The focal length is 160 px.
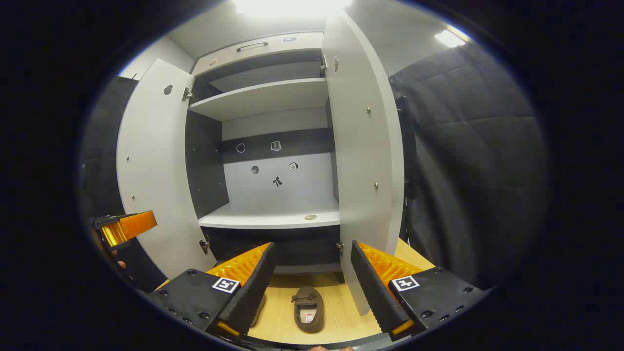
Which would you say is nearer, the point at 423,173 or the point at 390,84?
the point at 423,173

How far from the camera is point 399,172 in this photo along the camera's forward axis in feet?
0.381

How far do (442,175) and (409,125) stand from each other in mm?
457

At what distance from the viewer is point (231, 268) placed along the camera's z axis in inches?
3.31

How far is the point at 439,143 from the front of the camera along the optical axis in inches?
25.29

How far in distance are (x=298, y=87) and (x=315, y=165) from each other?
0.368m

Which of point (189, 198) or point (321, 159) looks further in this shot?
point (321, 159)

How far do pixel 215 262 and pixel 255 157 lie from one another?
0.522 m

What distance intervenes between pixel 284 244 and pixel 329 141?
516mm

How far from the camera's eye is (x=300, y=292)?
1.130 feet

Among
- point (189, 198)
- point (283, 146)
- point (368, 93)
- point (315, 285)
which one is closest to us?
point (368, 93)

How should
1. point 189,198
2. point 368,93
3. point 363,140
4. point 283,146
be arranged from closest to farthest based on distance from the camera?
point 368,93 → point 363,140 → point 189,198 → point 283,146

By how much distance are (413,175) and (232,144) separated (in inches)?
44.43

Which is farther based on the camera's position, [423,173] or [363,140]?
[423,173]

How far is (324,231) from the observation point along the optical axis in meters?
0.637

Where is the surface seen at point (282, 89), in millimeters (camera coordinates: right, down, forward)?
(-94, -320, 409)

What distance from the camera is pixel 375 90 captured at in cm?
11.5

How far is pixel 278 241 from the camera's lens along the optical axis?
0.573m

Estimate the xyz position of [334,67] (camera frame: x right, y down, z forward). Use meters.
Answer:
(0.043, -0.253, 0.229)

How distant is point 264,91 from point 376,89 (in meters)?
0.417

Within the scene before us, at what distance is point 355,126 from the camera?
0.635ft

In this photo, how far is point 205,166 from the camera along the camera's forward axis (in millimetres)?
498

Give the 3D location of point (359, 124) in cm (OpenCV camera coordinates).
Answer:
(5.8, -7.7, 17.6)
